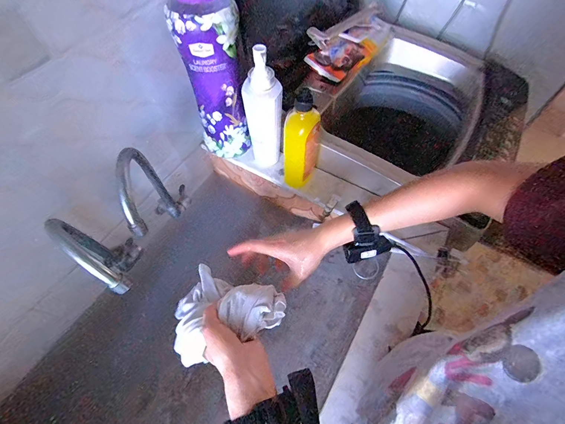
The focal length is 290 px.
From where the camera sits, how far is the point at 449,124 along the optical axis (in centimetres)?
84.2

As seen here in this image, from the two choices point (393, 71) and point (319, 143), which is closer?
point (319, 143)

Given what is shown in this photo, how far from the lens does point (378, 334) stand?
46.3cm

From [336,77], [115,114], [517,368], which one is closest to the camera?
[517,368]

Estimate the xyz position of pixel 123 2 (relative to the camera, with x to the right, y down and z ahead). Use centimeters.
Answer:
(-22.6, -29.7, 40.8)

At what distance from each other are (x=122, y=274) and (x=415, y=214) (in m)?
0.545

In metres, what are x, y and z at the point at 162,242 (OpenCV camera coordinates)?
(-0.269, 0.069, 0.644)

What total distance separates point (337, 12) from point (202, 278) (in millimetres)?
875

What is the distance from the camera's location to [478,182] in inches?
13.39

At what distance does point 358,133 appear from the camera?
0.978m

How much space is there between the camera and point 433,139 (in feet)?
2.903

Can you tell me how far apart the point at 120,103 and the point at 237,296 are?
363 millimetres

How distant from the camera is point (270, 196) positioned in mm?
716

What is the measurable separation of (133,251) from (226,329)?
1.123 feet

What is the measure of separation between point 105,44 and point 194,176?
0.337m

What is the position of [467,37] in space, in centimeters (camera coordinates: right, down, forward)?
(62.3, -58.5, 96.7)

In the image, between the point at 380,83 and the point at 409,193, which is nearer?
the point at 409,193

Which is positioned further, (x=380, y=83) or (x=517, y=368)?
(x=380, y=83)

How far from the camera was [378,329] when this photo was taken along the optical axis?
0.467m

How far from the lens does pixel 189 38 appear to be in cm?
43.1

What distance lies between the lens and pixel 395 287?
0.511 meters

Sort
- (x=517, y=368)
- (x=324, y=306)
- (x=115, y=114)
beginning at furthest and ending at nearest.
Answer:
(x=324, y=306) → (x=115, y=114) → (x=517, y=368)

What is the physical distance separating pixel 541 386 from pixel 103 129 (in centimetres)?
58.3
